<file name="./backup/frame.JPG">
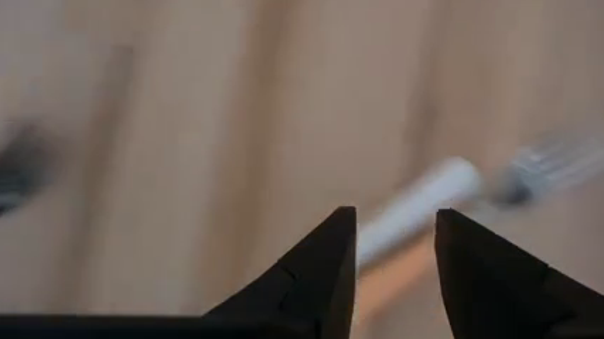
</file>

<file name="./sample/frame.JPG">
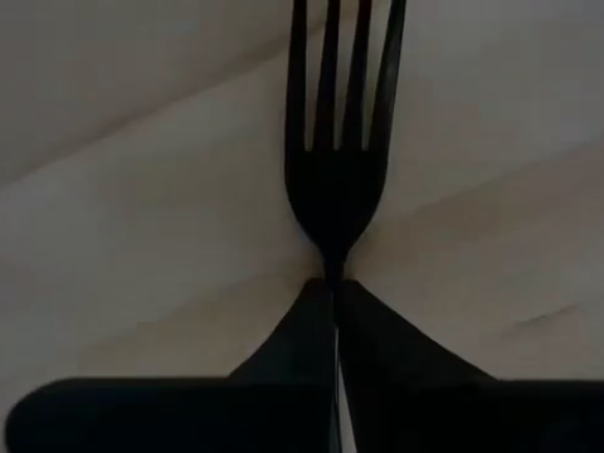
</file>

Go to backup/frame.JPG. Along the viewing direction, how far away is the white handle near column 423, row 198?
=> About 8.7 in.
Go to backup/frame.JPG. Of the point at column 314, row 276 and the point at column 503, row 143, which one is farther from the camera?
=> The point at column 503, row 143.
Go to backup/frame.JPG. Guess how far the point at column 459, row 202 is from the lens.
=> About 8.8 in.
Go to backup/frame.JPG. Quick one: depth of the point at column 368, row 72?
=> About 8.8 in.
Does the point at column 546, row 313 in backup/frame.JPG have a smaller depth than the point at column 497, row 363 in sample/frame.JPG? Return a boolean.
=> True
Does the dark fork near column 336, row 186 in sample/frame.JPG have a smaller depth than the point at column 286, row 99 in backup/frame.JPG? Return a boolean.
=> True
